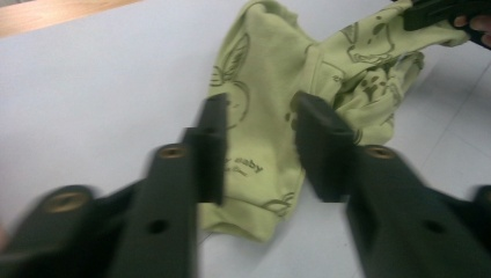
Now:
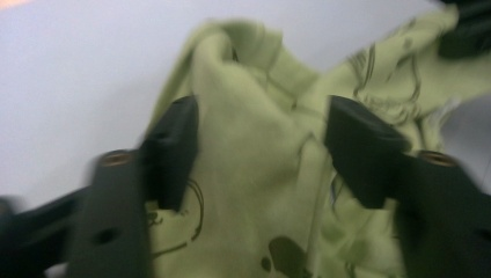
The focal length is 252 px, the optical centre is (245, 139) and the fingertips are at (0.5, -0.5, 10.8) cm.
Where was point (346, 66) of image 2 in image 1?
[340, 34]
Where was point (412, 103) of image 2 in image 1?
[386, 55]
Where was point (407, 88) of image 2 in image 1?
[382, 49]
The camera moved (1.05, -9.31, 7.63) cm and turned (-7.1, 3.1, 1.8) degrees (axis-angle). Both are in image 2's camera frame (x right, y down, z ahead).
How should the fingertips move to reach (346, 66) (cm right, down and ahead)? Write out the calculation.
In image 1: (340, 34)
Lens distortion: small
With the camera's turn undone = (340, 34) rotated by (7.1, -3.1, -1.8) degrees = (326, -5)
Disparity in y = -5 - 66 = -71 px
Pixels from centre = -5 - 139 = -144 px
Depth = (focal length * move down - pixels from centre * move ahead) / disparity = (252 * (-9.31) - (-144) * 7.63) / (-71) = (-2346.12 - (-1098.72)) / (-71) = -1247.4 / (-71) = 17.6 cm
Right of the camera = (x - centre x) * depth / focal length = (346 - 245) * 17.6 / 252 = 7.1 cm
Down from the camera = (y - centre y) * depth / focal length = (66 - 139) * 17.6 / 252 = -5.1 cm
Offset = (right, down, depth) - fingertips = (7.1, -5.1, 17.6) - (0.5, -0.5, 10.8) = (6.6, -4.6, 6.8) cm
Between the fingers? no
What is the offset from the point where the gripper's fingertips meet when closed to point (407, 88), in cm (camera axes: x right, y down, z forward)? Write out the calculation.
In image 1: (382, 49)
Lens distortion: small
With the camera's turn undone = (382, 49) rotated by (7.1, -3.1, -1.8) degrees = (368, 11)
Disparity in y = 11 - 88 = -77 px
Pixels from centre = 11 - 139 = -128 px
Depth = (focal length * move down - pixels from centre * move ahead) / disparity = (252 * (-9.31) - (-128) * 7.63) / (-77) = (-2346.12 - (-976.64)) / (-77) = -1369.48 / (-77) = 17.8 cm
Right of the camera = (x - centre x) * depth / focal length = (407 - 245) * 17.8 / 252 = 11.4 cm
Down from the camera = (y - centre y) * depth / focal length = (88 - 139) * 17.8 / 252 = -3.6 cm
Offset = (right, down, depth) - fingertips = (11.4, -3.6, 17.8) - (0.5, -0.5, 10.8) = (10.9, -3.1, 7.0) cm
Between the fingers? no
